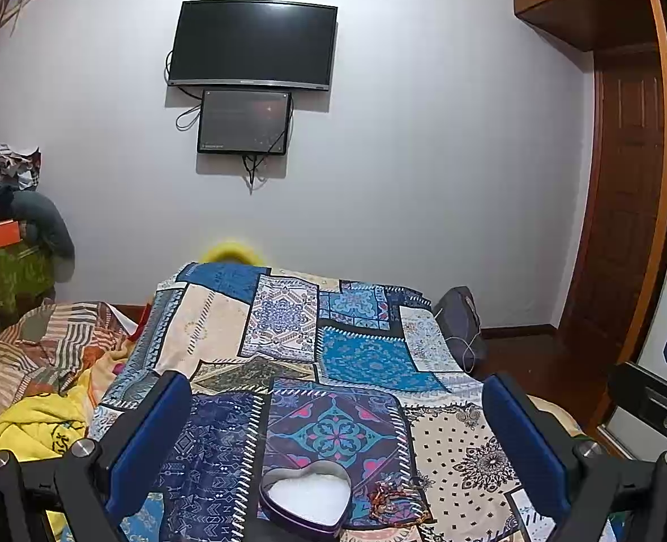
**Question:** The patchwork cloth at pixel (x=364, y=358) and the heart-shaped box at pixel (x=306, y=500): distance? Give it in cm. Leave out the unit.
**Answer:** 49.0

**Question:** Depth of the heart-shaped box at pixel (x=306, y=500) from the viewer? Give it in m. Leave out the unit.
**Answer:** 0.305

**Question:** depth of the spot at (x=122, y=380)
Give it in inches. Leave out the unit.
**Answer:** 20.2

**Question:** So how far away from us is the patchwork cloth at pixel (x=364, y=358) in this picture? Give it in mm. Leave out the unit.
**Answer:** 783

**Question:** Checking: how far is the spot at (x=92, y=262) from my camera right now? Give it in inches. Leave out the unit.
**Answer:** 58.1

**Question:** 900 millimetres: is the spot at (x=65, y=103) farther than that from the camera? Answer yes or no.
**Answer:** Yes

